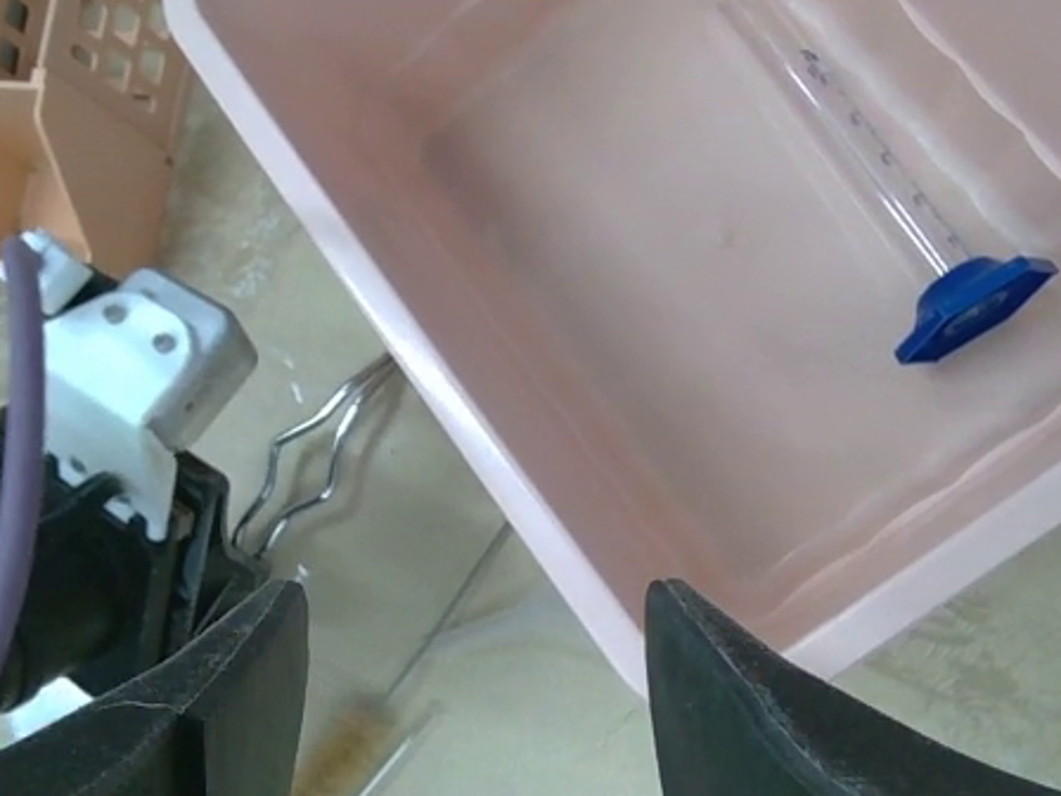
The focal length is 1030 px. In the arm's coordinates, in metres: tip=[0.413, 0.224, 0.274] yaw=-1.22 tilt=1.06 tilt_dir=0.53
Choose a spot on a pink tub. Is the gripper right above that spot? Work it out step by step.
Pink tub: at (574, 202)
Where the gripper would land: (613, 611)
Error right in the picture ≈ -0.037 m
Error up in the picture ≈ 0.167 m
Picture right, in the arm's axes = (cos(yaw), sin(yaw)) = (cos(-1.22), sin(-1.22)) = (0.344, -0.939)
Picture up, in the arm's axes = (-sin(yaw), cos(yaw)) = (0.939, 0.344)
Move = error right * picture right + error up * picture up = -0.037 * (0.344, -0.939) + 0.167 * (0.939, 0.344) = (0.144, 0.092) m
Target = tip + move = (0.413, 0.224) + (0.144, 0.092) = (0.557, 0.316) m
Distance to move = sqrt(0.144^2 + 0.092^2) = 0.171 m
Lined up (within 0.02 m)? 0.171 >= 0.02, so no
